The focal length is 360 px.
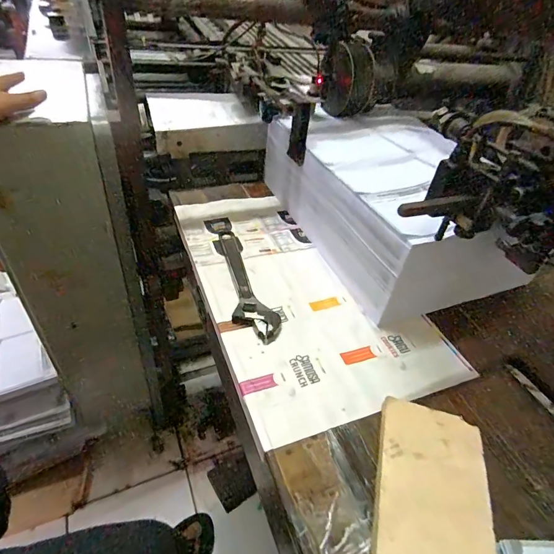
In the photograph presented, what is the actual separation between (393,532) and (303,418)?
128mm

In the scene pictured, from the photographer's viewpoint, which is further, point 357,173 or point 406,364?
point 357,173

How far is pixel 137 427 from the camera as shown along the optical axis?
102.2 cm

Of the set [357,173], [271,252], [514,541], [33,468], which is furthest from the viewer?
[33,468]

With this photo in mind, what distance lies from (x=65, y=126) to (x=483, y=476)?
25.71 inches

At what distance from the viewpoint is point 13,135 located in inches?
19.16

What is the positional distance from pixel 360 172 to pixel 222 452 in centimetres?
85.0

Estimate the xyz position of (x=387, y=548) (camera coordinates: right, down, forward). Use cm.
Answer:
(9.0, 22.1, 29.7)

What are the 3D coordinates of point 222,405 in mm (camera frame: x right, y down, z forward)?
(-168, 397, 1127)

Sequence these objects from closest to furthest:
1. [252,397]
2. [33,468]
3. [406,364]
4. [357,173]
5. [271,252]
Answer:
[252,397] → [406,364] → [357,173] → [271,252] → [33,468]

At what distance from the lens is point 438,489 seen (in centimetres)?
33.5

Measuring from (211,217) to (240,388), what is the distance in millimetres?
356

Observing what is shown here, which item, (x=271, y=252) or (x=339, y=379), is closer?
(x=339, y=379)

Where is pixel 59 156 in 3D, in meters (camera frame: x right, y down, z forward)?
(-0.320, -0.177, 0.537)

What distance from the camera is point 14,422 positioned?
796mm

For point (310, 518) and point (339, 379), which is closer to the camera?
point (310, 518)

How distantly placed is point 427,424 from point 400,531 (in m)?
0.11

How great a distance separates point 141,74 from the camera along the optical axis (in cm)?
100.9

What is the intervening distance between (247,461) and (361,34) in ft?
3.38

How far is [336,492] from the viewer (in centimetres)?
34.5

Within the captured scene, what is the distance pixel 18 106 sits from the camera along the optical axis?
0.48 meters

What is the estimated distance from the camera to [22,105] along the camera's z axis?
0.49 meters

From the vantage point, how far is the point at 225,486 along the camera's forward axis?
966 mm
